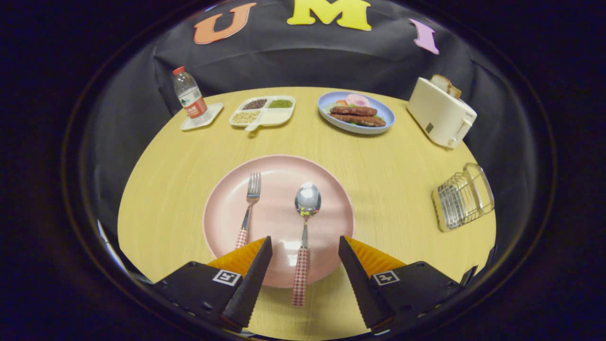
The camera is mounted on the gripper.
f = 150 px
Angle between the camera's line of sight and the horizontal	55 deg
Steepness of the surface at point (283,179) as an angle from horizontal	5 deg
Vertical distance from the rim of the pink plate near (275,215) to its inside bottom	0.9 in
